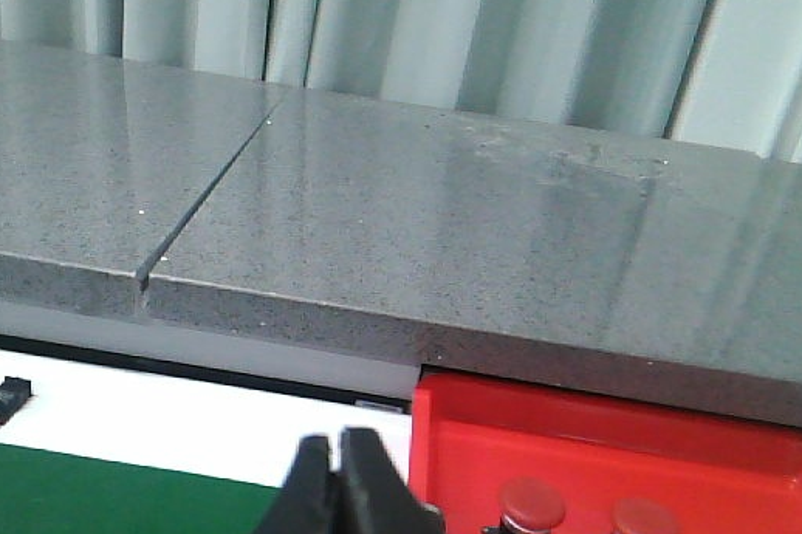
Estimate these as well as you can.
In the end effector frame, the vertical misalignment between the approach axis and the red button at x=531, y=502 is 19.6 cm down.
The arm's lateral step to align the jaws with the red button at x=531, y=502 is 10.7 cm to the right.
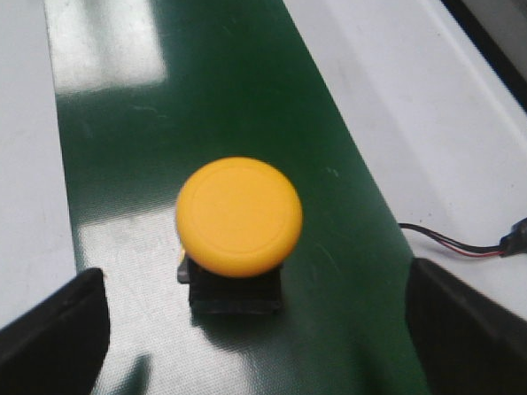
In the end effector frame, the vertical misalignment between the approach axis and the yellow button at x=237, y=207 is 2.0 cm up.
The arm's lateral step to align the jaws with the yellow button at x=237, y=207 is 0.8 cm to the left.
